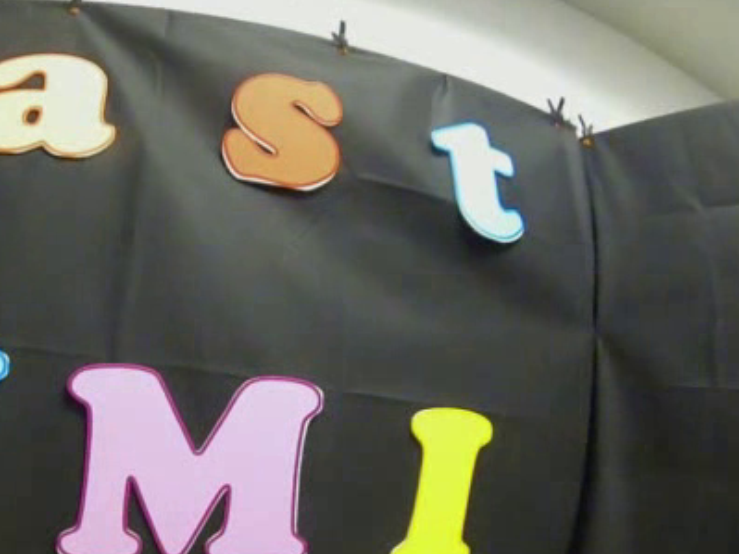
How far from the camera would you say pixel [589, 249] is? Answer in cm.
Looks like 126.4 cm.
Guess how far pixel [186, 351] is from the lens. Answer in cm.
Roughly 76.7 cm.
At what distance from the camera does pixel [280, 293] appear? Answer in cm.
Approximately 86.7 cm.
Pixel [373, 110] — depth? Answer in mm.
The depth is 1117 mm.
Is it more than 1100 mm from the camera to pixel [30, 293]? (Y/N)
N
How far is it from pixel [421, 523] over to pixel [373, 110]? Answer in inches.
The distance is about 32.3 in.
